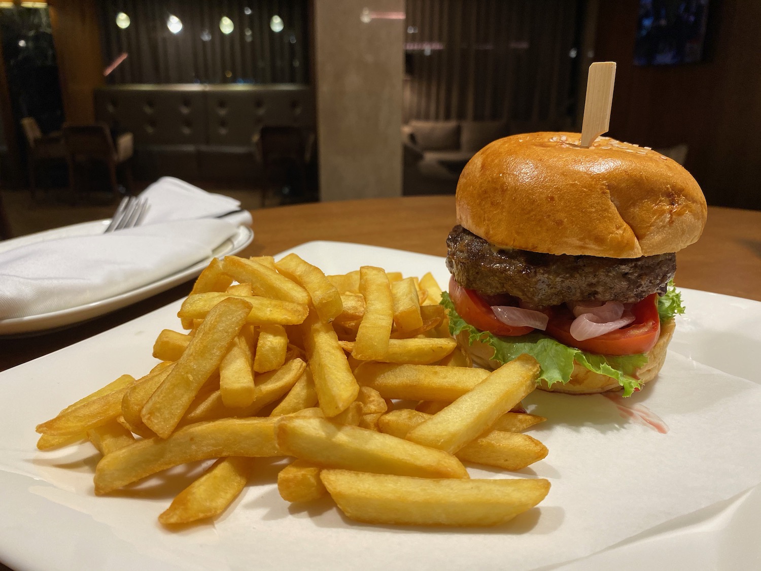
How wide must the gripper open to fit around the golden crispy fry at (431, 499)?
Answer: Approximately 1.5 cm.
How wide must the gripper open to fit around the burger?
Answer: Approximately 11.2 cm.
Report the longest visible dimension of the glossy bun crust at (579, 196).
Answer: Approximately 10.5 cm.
